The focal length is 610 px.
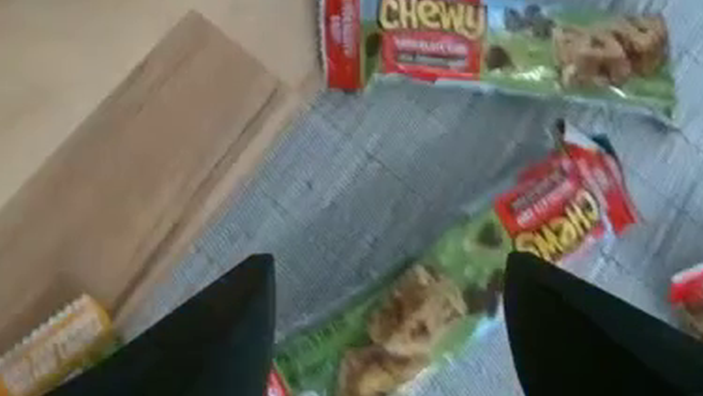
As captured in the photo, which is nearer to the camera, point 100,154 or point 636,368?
point 636,368

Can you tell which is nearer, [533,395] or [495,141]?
[533,395]

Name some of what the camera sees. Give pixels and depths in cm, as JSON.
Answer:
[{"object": "yellow-wrapped bar", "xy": [30, 355], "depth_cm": 15.9}]

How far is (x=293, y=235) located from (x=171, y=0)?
8.1 centimetres

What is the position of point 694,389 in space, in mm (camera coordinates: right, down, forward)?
(34, 19, 61)

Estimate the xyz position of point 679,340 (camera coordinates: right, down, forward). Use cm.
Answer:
(3.8, 1.6, 7.2)

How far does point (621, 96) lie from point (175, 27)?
0.145 metres

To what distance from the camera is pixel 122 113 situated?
0.175 m

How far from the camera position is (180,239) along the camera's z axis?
0.174 m

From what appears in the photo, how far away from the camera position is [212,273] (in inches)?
6.90

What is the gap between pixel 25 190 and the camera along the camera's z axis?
16.6 cm

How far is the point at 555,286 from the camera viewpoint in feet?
0.292

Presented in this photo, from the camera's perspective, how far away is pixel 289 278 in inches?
7.10

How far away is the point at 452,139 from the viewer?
200 mm

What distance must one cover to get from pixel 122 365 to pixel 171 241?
0.111 meters

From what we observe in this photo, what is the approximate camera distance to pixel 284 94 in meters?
0.188

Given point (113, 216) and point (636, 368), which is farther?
point (113, 216)

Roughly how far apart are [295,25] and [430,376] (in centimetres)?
11.7
